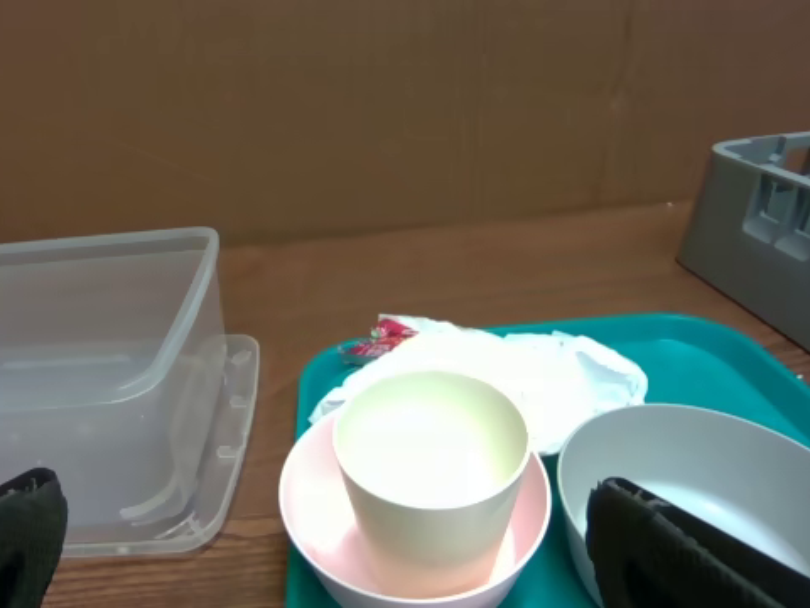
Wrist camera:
* **the white cup side relative to gripper (left/right):** right
* **tip-to-pink bowl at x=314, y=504 offset:** left: 1 cm, down: 12 cm, forward: 11 cm
* **the white napkin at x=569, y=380 left/right of gripper:** right
